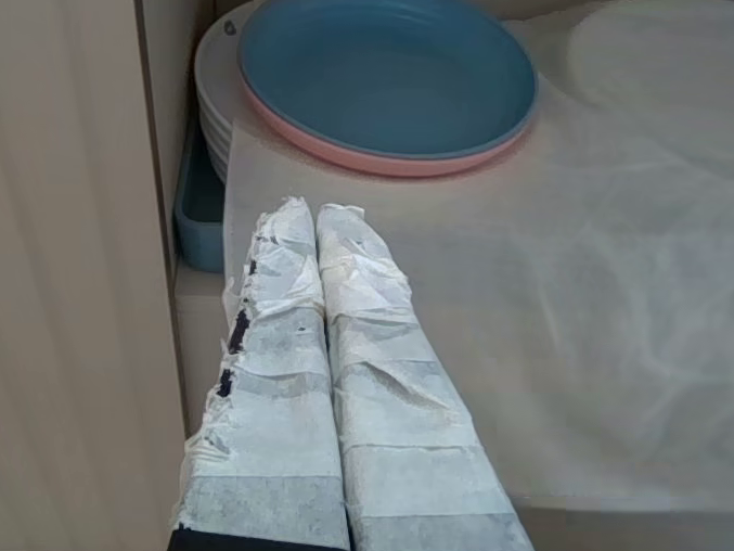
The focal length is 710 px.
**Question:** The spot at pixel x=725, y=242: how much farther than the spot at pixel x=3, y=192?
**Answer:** approximately 120 millimeters

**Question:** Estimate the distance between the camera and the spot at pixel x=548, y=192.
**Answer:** approximately 434 millimeters

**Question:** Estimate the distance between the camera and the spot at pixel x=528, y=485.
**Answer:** approximately 549 millimeters

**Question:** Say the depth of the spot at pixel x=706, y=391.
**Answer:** approximately 489 millimeters

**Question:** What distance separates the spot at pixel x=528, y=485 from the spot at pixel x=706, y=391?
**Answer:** approximately 140 millimeters

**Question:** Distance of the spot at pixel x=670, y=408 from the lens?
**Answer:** approximately 497 millimeters

